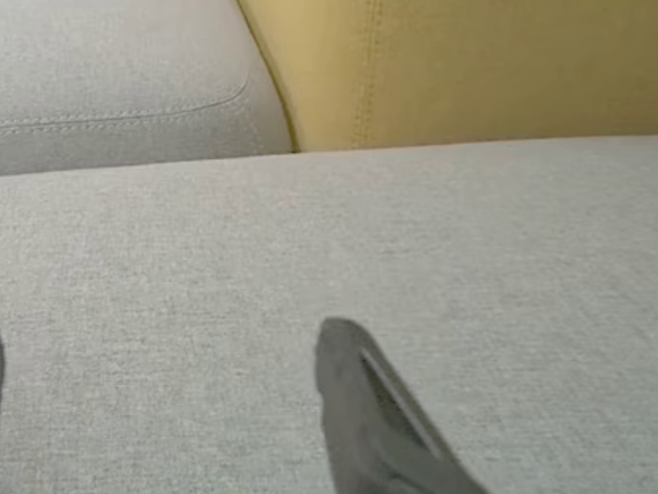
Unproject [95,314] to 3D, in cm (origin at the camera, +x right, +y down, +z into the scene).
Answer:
(-8.8, 2.6, 28.4)

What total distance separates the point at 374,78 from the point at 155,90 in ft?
0.525

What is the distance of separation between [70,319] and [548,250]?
0.199 meters

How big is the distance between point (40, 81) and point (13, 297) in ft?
1.058

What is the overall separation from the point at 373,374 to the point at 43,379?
186 millimetres

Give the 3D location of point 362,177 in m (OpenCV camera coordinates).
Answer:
(0.015, -0.035, 0.408)

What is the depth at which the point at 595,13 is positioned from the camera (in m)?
0.536

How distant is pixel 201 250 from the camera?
0.329 m

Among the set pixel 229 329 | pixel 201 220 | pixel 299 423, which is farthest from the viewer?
pixel 201 220

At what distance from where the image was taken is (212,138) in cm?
58.5

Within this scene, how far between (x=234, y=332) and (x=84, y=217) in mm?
116

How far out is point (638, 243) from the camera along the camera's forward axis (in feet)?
1.185

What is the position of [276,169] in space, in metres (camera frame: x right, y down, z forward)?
(-0.029, -0.041, 0.420)

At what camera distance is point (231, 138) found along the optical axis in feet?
1.950

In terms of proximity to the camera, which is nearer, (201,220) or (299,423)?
(299,423)

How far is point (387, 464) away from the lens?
0.084 m

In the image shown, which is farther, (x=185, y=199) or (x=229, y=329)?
(x=185, y=199)

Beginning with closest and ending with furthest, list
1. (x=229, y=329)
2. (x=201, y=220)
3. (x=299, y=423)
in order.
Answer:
(x=299, y=423) → (x=229, y=329) → (x=201, y=220)

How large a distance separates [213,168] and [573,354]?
8.21 inches

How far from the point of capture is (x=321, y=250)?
336 millimetres

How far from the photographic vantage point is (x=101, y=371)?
0.844 feet

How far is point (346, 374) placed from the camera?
0.099 meters
